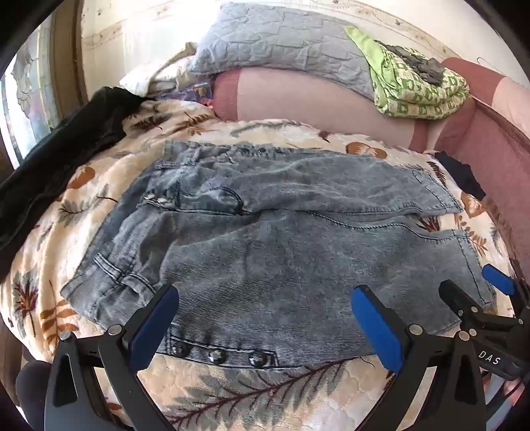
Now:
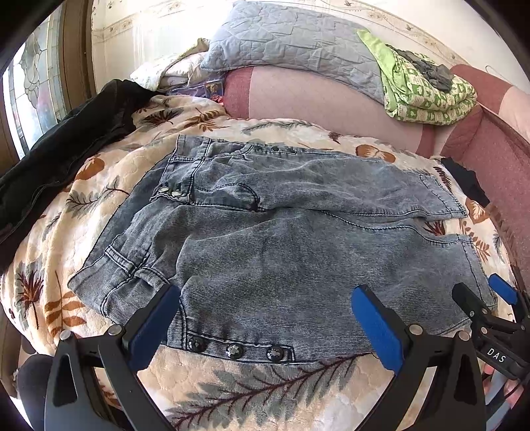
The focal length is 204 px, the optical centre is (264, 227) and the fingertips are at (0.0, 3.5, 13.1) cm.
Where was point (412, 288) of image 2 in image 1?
[404, 288]
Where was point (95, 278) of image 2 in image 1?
[85, 286]
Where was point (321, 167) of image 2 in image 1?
[308, 167]
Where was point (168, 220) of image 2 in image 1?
[153, 227]
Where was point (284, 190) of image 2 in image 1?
[268, 192]
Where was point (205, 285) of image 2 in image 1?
[187, 291]
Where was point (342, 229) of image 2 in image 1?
[330, 229]
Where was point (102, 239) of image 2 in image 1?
[92, 247]
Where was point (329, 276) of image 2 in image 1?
[316, 278]
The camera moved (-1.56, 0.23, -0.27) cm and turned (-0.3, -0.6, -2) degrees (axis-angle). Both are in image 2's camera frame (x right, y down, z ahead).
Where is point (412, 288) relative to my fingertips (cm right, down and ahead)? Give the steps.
In image 1: (404, 288)
Lens distortion: too large to triangulate
Depth by eye ≈ 17.4 cm
Right of the camera ≈ 16.5 cm
Down from the camera ≈ 6.7 cm
Offset = (right, down, depth) − fingertips = (16.5, 6.7, 17.4) − (0.0, 3.5, 13.1) = (16.5, 3.2, 4.3) cm
Is that point where the fingertips would close? no
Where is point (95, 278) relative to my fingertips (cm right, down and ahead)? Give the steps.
In image 1: (85, 286)
Lens distortion: too large to triangulate
Depth by eye ≈ 16.0 cm
Right of the camera ≈ -18.5 cm
Down from the camera ≈ 5.6 cm
Offset = (right, down, depth) − fingertips = (-18.5, 5.6, 16.0) − (0.0, 3.5, 13.1) = (-18.5, 2.1, 2.9) cm
Is that point where the fingertips would close? no
